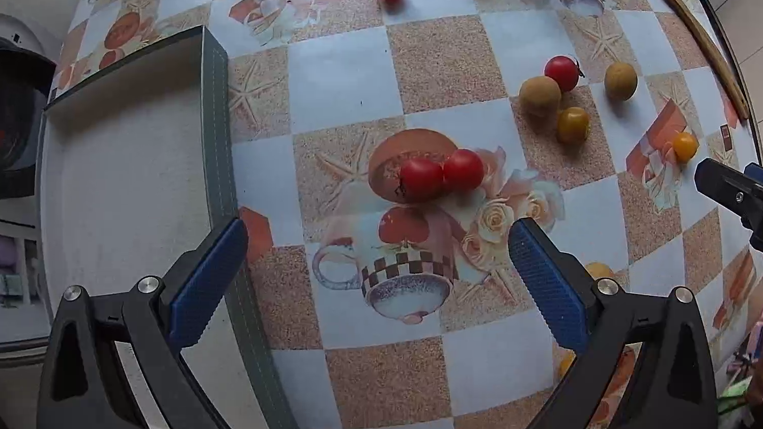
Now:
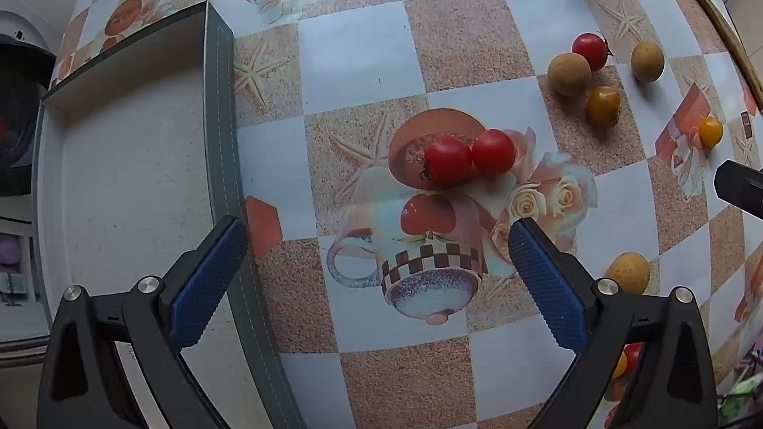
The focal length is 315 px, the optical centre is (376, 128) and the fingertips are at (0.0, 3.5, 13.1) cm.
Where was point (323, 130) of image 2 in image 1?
[309, 147]
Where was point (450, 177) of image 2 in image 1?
[423, 192]
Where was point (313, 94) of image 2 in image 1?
[300, 114]
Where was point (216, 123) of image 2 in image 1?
[213, 140]
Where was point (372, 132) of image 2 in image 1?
[353, 150]
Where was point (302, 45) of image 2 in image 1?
[290, 67]
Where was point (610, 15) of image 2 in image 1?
[586, 36]
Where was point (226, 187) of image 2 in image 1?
[221, 197]
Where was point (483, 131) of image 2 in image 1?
[455, 150]
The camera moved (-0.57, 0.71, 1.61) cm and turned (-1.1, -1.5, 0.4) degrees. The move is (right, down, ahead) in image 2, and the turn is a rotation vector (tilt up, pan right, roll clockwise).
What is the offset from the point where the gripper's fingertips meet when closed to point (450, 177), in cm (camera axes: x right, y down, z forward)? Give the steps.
Match in image 1: (423, 192)
Lens distortion: too large to triangulate
Depth: about 13.7 cm
Right of the camera = (x - centre x) * depth / focal length = (450 - 376) * 13.7 / 315 = 3.2 cm
Down from the camera = (y - centre y) * depth / focal length = (177 - 128) * 13.7 / 315 = 2.1 cm
Offset = (right, down, depth) - fingertips = (3.2, 2.1, 13.7) - (0.0, 3.5, 13.1) = (3.2, -1.4, 0.6) cm
Is that point where the fingertips would close? maybe
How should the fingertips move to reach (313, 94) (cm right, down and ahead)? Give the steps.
Match in image 1: (300, 114)
Lens distortion: small
Corrected for the turn = (300, 114) rotated by (1.1, 1.5, -0.4) degrees = (308, 109)
Parallax in y = 109 - 94 = 15 px
Pixels from centre = 109 - 128 = -19 px
Depth = (focal length * move down - pixels from centre * move ahead) / parallax = (315 * 0.71 - (-19) * 1.61) / 15 = (223.65 - (-30.59)) / 15 = 254.24 / 15 = 16.9 cm
Right of the camera = (x - centre x) * depth / focal length = (313 - 376) * 16.9 / 315 = -3.4 cm
Down from the camera = (y - centre y) * depth / focal length = (94 - 128) * 16.9 / 315 = -1.8 cm
Offset = (right, down, depth) - fingertips = (-3.4, -1.8, 16.9) - (0.0, 3.5, 13.1) = (-3.4, -5.3, 3.8) cm
Is that point where the fingertips would close? no
